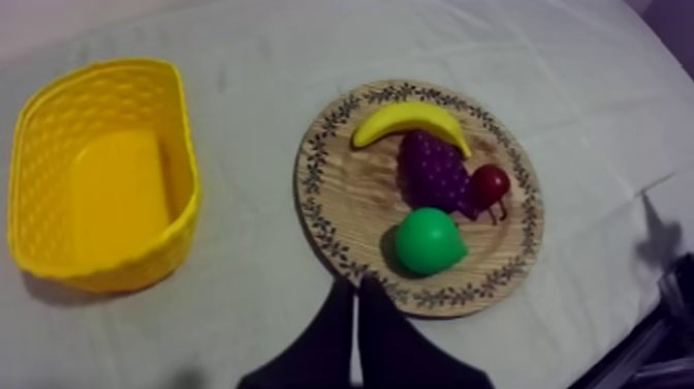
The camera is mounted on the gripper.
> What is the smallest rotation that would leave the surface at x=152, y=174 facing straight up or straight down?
1 deg
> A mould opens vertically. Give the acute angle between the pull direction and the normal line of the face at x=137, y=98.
82 deg
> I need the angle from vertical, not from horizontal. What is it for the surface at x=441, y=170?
81 deg
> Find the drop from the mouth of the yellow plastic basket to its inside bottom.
11.0 cm
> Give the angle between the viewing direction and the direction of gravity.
29 deg
